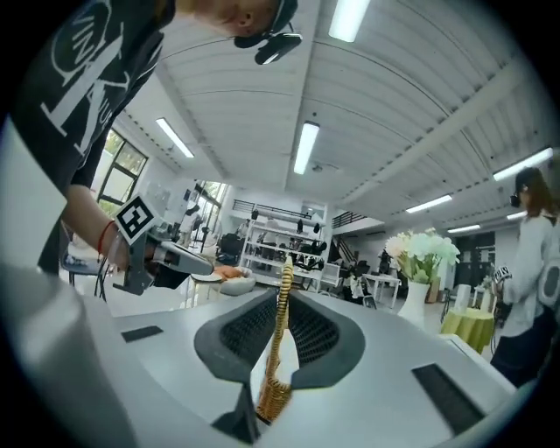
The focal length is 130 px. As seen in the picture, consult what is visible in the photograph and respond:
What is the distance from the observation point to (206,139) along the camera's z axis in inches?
96.58

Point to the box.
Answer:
(278, 351)

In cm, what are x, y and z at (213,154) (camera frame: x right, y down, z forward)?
(-182.1, -183.1, 299.1)

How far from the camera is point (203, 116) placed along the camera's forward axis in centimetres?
182.7

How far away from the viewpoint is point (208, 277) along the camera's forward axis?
159.7cm

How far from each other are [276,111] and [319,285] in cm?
380.2

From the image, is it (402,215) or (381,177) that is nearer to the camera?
(381,177)

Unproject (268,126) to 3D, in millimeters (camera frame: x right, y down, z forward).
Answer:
(-248, -1685, 1962)

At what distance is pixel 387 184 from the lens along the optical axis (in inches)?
98.78

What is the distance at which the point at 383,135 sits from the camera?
4.949 feet

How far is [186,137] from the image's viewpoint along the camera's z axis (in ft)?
7.201

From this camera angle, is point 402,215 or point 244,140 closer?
point 244,140

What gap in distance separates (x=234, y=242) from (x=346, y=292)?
126.61 inches

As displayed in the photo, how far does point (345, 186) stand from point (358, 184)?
36.6 centimetres

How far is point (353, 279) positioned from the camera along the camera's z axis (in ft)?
8.754

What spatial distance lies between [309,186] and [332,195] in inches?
32.66

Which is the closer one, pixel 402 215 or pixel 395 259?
pixel 395 259

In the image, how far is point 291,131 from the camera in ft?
5.881
